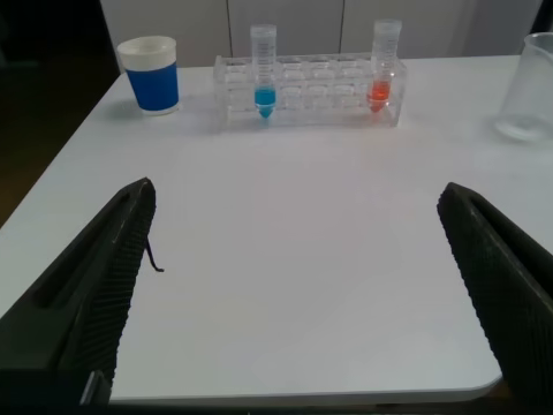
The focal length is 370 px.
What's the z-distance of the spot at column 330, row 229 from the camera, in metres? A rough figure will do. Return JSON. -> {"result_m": 0.35}
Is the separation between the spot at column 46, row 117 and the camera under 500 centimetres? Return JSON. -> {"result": true}
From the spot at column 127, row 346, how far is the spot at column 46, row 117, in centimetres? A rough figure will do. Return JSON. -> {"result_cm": 233}
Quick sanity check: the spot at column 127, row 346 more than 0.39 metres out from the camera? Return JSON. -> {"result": false}
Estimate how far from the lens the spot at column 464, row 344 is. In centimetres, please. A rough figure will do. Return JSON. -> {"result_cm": 26}
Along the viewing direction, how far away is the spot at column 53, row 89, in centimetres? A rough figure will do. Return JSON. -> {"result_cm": 240}
